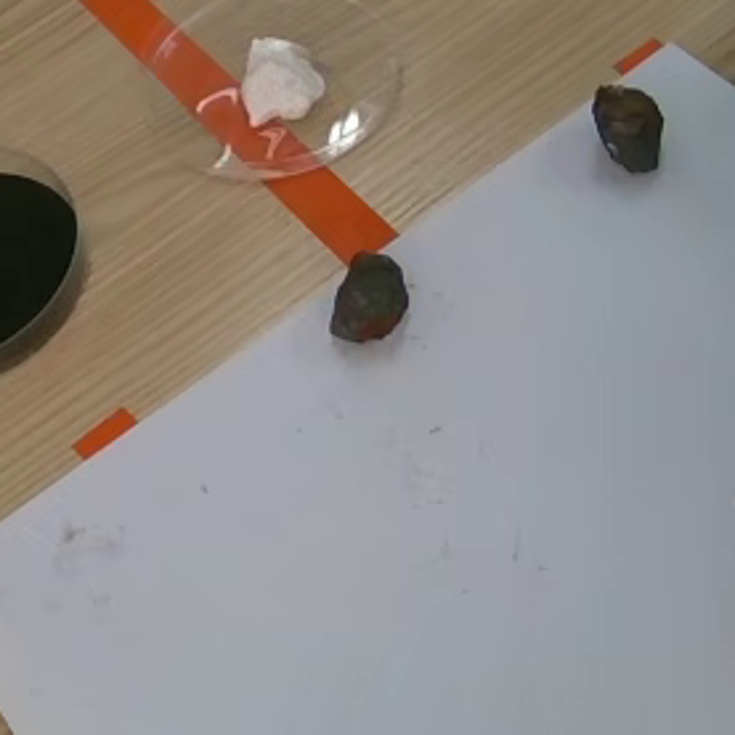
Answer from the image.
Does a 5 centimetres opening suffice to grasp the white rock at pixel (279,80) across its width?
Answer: yes
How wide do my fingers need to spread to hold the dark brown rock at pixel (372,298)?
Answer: 2.0 centimetres
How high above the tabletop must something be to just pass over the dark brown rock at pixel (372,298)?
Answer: 2.1 centimetres
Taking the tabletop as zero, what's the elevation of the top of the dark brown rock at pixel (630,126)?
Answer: 2.0 centimetres
